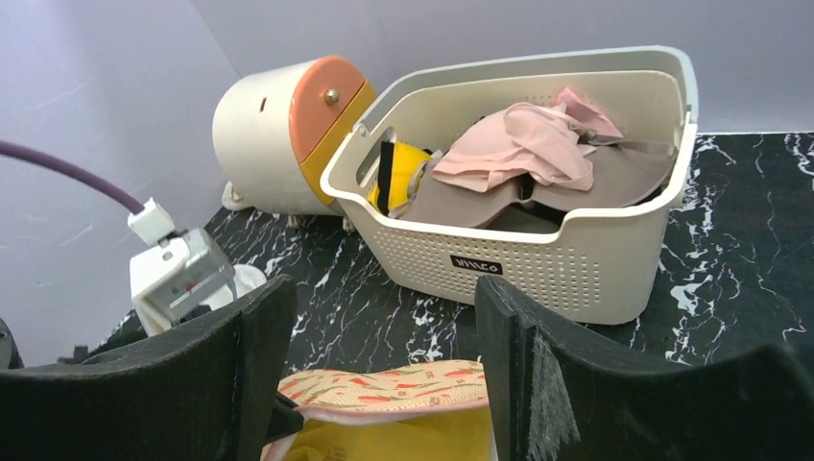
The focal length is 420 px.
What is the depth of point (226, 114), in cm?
61.6
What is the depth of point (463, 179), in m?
0.485
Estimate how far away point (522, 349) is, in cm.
9.4
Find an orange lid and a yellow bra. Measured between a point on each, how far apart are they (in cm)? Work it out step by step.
Orange lid: at (321, 108), depth ≈ 59.1 cm
Yellow bra: at (402, 433), depth ≈ 41.6 cm
Gap in the image plane ≈ 39.8 cm
Depth gap = 59.1 - 41.6 = 17.5 cm
Distance = √(gap in the image plane² + depth gap²) = √(39.8² + 17.5²) = 43.5 cm
